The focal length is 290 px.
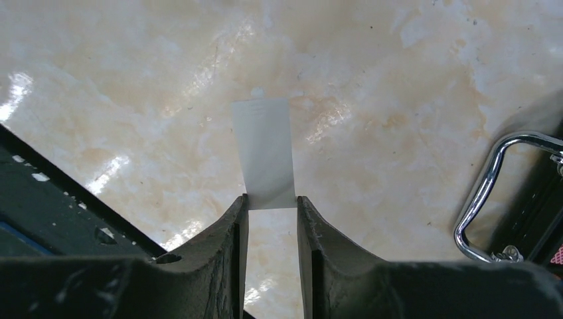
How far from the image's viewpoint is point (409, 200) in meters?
0.222

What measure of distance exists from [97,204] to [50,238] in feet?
0.183

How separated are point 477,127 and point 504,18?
0.067 m

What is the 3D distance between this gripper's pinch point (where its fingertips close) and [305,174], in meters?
0.068

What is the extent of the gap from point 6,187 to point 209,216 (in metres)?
0.153

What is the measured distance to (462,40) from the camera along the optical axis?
17.3 cm

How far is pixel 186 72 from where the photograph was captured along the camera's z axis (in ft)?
0.595

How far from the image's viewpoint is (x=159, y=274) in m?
0.041

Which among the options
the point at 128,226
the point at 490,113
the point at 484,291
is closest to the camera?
the point at 484,291

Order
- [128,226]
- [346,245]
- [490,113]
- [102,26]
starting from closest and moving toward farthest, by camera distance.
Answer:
[346,245], [102,26], [490,113], [128,226]

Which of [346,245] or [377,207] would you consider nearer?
[346,245]

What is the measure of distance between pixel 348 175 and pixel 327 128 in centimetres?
4.0

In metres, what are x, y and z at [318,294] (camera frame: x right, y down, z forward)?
(0.009, 0.033, 0.071)

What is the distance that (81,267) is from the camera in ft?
0.109

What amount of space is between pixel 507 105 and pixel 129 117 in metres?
0.255

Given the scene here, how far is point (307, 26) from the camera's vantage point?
0.170m

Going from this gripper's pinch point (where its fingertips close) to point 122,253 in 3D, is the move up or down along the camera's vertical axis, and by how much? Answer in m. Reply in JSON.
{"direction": "down", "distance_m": 0.058}

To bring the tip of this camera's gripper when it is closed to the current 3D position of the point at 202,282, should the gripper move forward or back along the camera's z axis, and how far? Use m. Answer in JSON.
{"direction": "back", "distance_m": 0.097}

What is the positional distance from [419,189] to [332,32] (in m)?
0.132

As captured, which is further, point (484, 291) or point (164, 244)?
point (164, 244)

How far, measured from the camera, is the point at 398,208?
0.226m

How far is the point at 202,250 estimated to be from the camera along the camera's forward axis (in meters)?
0.078

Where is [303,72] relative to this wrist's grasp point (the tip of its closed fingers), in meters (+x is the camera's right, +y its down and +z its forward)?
(0.018, -0.077, 0.032)

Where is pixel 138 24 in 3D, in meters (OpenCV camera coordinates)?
(-0.085, -0.081, 0.169)

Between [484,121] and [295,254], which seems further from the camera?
[295,254]

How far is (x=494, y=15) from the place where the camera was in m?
0.167

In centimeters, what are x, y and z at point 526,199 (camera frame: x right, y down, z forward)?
(17.8, 2.8, 20.7)
